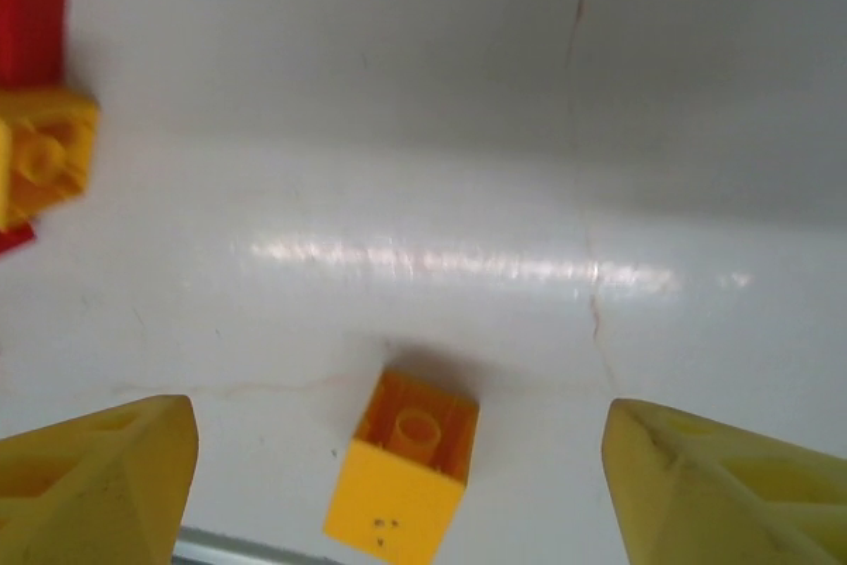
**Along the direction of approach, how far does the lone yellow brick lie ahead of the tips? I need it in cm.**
About 3.1 centimetres.

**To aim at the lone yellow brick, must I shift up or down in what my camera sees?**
Down.

